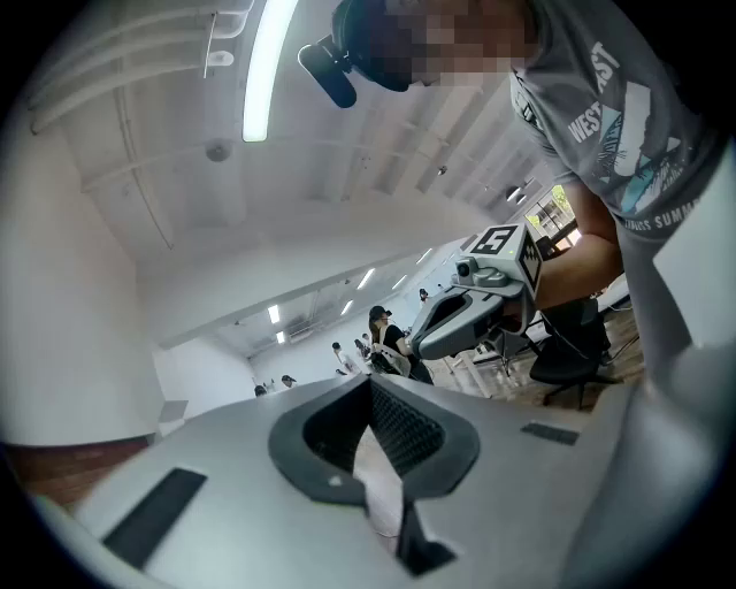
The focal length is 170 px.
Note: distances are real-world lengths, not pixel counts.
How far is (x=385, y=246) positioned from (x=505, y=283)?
2.56 metres

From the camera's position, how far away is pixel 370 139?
200.7 centimetres

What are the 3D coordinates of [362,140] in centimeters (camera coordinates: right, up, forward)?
(-8.2, 213.1, 197.0)

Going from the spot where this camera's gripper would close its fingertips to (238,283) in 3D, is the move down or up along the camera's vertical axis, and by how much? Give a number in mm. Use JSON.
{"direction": "up", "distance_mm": 149}

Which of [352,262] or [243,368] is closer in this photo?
[352,262]

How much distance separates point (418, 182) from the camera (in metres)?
3.63

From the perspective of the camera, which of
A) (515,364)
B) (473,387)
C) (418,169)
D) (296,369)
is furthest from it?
(296,369)

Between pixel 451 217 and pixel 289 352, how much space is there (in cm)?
670.1

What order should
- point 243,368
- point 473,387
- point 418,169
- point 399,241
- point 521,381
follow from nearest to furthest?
point 521,381 → point 473,387 → point 399,241 → point 418,169 → point 243,368

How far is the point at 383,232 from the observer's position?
2744 millimetres

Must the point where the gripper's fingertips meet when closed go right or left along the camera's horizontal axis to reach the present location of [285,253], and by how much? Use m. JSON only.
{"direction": "left", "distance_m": 0.977}

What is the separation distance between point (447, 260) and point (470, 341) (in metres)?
6.66

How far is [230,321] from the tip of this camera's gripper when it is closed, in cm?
194.6

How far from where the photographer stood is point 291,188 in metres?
2.08

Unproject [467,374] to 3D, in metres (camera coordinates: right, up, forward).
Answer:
(1.580, -1.307, 2.414)

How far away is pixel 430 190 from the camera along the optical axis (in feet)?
12.85

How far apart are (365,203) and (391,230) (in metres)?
0.72

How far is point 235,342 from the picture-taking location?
12.897ft

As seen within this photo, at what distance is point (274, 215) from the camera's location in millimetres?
2053

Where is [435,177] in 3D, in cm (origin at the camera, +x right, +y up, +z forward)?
(154.5, 268.1, 345.6)

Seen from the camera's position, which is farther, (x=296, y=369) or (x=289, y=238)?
(x=296, y=369)

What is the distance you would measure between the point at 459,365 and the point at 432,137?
4392 mm

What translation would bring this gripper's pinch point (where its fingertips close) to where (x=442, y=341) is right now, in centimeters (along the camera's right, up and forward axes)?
(5.8, 1.0, 3.7)

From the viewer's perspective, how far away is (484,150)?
3.21 meters

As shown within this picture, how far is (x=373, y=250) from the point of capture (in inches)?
97.29

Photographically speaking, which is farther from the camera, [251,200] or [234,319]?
[251,200]

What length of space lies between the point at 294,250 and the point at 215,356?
300.4cm
